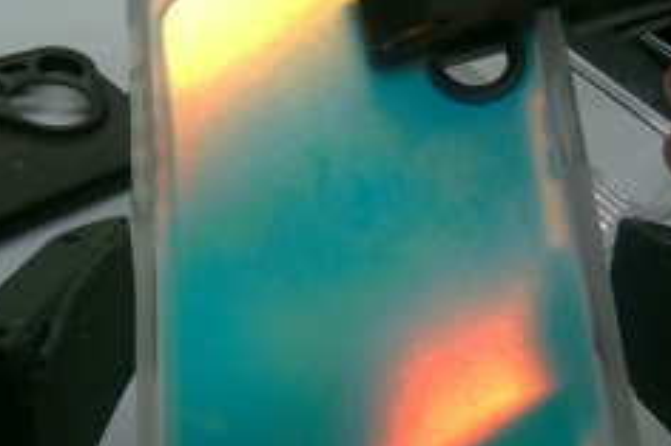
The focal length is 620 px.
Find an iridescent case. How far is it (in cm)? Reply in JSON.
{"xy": [388, 419], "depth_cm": 7.9}
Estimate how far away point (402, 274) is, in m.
0.085
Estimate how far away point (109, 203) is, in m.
0.220
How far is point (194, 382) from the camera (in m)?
0.081
